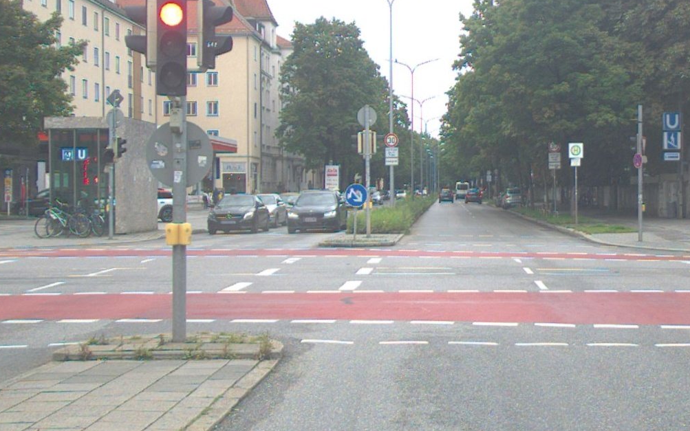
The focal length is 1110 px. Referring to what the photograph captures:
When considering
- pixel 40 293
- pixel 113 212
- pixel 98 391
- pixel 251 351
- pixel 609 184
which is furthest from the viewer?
pixel 609 184

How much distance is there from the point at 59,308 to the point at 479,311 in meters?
5.57

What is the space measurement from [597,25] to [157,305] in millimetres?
39786

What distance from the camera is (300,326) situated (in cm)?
1249

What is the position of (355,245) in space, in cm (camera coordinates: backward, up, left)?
(-2944, -75, -28)

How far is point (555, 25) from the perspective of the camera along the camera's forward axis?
46.5m

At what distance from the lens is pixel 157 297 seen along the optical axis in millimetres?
16435

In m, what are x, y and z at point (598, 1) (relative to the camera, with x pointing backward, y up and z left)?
(-57.22, 10.74, -13.28)

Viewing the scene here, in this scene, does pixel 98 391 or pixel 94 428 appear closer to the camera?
pixel 94 428

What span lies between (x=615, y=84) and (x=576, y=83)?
1.68 metres

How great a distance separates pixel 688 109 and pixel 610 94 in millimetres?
4588

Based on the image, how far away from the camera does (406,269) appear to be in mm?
21210

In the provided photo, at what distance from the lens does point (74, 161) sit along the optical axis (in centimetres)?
3891

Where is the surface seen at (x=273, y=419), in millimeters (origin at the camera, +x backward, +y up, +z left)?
(-7438, -1280, 462)

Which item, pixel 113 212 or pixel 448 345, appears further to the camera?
pixel 113 212

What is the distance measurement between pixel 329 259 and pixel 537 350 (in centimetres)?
1382

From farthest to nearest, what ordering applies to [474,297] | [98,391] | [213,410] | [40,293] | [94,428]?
[40,293], [474,297], [98,391], [213,410], [94,428]

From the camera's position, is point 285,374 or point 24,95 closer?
point 285,374

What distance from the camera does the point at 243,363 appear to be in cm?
964

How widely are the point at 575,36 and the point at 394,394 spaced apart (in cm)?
3998

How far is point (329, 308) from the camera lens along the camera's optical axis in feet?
47.4

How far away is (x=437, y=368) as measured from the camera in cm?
955

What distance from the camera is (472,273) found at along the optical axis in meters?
20.1
